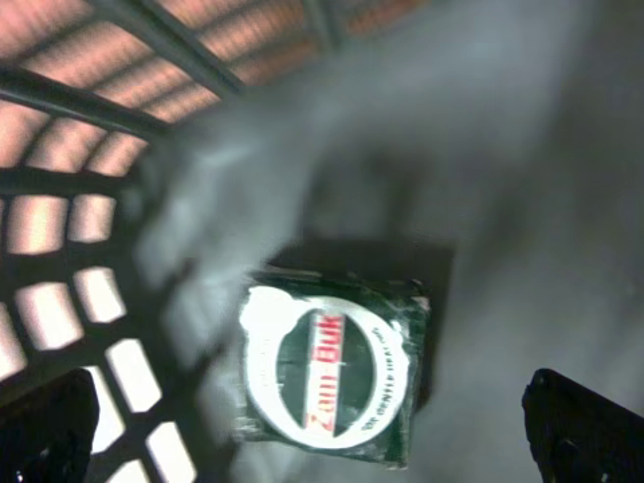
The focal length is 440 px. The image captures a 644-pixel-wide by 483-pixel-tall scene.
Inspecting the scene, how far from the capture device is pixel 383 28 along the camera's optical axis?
0.475ft

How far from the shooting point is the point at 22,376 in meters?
0.118

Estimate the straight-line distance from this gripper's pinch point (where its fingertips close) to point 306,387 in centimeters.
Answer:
6.1

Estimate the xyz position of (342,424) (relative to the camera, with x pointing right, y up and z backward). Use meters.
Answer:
(0.007, -0.064, -0.153)

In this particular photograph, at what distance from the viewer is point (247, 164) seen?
168 millimetres

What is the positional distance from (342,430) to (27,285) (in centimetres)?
11.2

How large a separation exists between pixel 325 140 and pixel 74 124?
0.084 metres

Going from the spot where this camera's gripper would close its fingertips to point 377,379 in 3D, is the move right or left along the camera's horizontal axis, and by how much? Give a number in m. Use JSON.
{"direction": "right", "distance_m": 0.023}

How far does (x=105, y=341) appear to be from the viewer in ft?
0.490

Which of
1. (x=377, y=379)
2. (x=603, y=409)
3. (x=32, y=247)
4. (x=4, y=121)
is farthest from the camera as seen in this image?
(x=377, y=379)

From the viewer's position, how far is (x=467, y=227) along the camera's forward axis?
6.41 inches

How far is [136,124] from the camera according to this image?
0.454ft

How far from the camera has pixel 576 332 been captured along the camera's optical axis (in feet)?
0.536

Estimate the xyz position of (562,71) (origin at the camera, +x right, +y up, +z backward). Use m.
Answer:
(0.083, 0.059, -0.153)

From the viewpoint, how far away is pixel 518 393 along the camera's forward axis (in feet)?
0.552

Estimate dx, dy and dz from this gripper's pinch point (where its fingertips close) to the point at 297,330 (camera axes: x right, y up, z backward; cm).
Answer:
(-0.4, 0.3, -5.5)

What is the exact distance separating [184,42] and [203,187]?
0.236 ft

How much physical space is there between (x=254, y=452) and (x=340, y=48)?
6.41 inches

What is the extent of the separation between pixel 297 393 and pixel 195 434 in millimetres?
53

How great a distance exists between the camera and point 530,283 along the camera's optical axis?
163 mm

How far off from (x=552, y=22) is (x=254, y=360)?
15.6 centimetres

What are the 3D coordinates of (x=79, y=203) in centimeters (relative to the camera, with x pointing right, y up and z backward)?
(-8.1, 1.3, -14.2)

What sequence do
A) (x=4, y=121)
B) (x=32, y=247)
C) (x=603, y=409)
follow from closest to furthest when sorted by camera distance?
(x=603, y=409), (x=4, y=121), (x=32, y=247)

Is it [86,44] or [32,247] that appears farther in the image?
[32,247]

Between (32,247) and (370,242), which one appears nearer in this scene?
(32,247)

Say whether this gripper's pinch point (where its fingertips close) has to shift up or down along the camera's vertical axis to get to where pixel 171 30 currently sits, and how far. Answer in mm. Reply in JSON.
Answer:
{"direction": "up", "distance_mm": 82}

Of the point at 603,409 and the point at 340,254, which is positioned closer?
the point at 603,409
